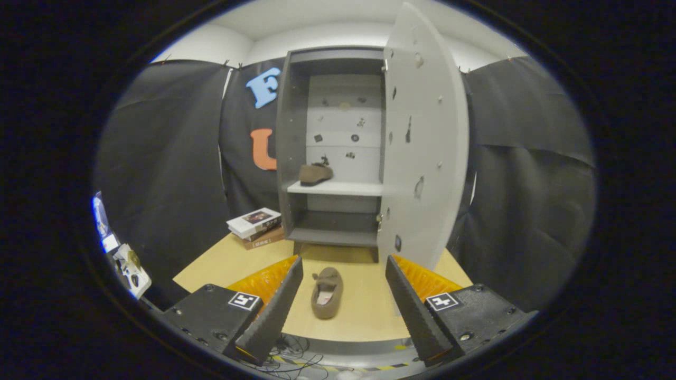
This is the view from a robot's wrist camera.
1. At what distance from the camera does the grey shoe cabinet @ column 289, row 158 appear?
59.9cm.
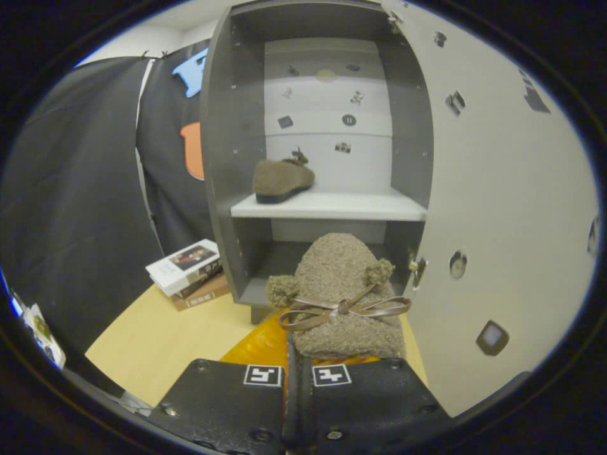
2. At what distance from the camera does the spot at pixel column 132, row 206 appear?
72.6cm.
